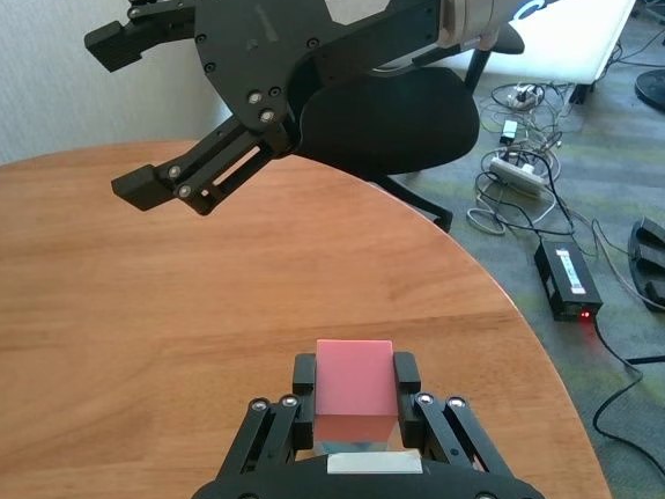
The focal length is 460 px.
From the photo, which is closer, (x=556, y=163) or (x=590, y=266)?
(x=590, y=266)

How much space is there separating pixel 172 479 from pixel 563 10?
1394 millimetres

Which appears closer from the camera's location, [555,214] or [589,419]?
[589,419]

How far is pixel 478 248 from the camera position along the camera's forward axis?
1377 mm

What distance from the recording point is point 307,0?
180 millimetres

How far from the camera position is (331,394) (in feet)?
0.544

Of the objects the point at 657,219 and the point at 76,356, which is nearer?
the point at 76,356

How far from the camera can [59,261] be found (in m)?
0.335

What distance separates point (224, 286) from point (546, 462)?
0.732ft

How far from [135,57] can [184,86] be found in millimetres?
881

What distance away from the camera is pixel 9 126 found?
0.552 m

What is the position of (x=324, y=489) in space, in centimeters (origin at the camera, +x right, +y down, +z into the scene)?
(-0.2, 5.3, 9.9)

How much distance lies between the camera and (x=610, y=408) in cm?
102.8

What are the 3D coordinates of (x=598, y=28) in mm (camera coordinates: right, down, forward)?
(711, -590, 1209)

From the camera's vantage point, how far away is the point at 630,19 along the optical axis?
2.708 m

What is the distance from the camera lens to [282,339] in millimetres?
291

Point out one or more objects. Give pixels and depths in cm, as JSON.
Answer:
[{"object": "black office chair", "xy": [390, 126], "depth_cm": 106.4}, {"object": "pink block", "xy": [355, 387], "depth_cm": 16.8}, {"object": "power brick", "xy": [566, 281], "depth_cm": 120.5}]

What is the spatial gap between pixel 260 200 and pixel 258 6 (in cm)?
21.1
